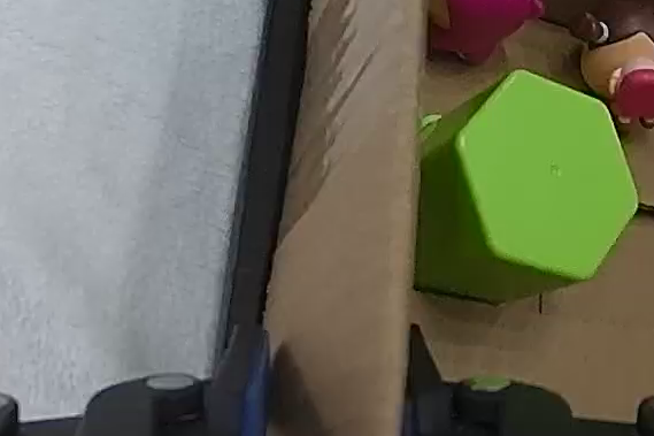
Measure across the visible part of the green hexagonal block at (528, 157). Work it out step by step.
Physical size: about 5.2 cm
Edge pixels: (524, 296), (532, 74)
Size in pixels = sqrt((532 - 524)^2 + (296 - 74)^2) = 222 px
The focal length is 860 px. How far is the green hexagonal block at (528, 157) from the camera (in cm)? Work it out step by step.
Distance from the camera = focal length * physical size / size in pixels = 860 * 5.2 / 222 = 20.1 cm
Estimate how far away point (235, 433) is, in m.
0.099
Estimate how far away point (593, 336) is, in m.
0.224
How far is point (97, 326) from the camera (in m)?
0.208
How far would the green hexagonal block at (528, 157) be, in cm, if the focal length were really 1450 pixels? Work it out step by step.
Distance from the camera = focal length * physical size / size in pixels = 1450 * 5.2 / 222 = 34.0 cm
